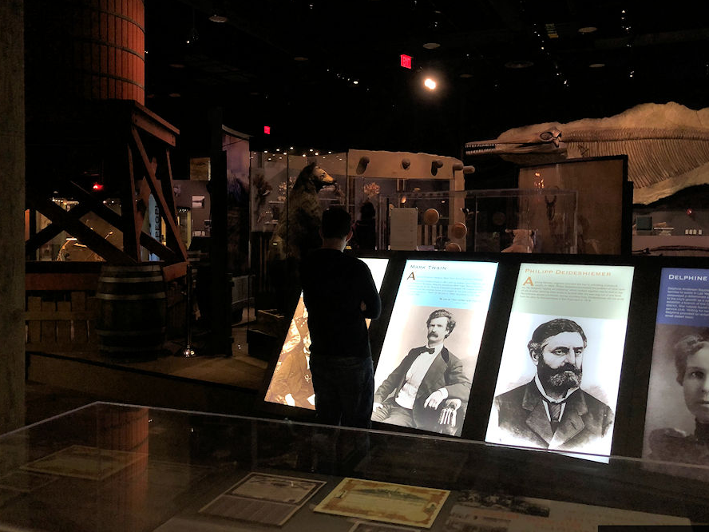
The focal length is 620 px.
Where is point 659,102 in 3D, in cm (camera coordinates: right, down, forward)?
(502, -269, 1017)

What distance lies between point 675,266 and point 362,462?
191cm

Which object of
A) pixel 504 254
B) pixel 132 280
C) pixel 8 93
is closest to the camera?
pixel 8 93

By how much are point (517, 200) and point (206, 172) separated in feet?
31.6

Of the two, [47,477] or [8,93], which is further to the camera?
[8,93]

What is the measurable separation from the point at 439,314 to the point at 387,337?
1.05ft

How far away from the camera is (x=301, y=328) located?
12.4ft

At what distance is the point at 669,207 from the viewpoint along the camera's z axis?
996cm

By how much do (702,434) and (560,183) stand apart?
6.79ft

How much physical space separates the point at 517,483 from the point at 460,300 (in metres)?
1.90

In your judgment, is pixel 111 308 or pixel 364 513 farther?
pixel 111 308

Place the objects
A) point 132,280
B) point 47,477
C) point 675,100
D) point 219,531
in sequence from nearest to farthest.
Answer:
point 219,531
point 47,477
point 132,280
point 675,100

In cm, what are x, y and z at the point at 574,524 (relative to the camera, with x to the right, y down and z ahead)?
(41, 48, 116)

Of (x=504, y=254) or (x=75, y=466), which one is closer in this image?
(x=75, y=466)

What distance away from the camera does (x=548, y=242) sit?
3.93 metres

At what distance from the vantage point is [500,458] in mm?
1382

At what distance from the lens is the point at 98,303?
5730 mm

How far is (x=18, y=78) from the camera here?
2.61m

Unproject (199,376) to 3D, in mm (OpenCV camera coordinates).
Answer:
(-1298, 924, 5162)

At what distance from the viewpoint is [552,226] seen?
3.93 metres

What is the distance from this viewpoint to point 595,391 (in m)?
2.62

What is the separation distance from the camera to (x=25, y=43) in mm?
5360

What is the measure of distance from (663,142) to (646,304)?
273 inches
